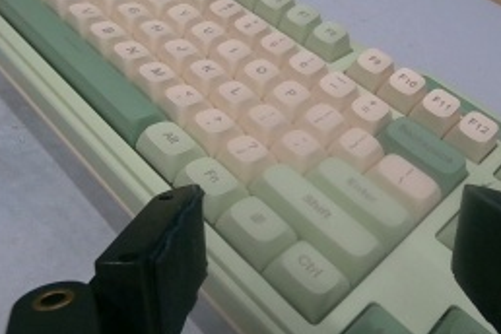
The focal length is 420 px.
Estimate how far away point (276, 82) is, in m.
0.187
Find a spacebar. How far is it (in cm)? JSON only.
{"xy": [117, 100], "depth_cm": 16.3}
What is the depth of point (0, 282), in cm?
13.7
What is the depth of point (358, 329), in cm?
12.2
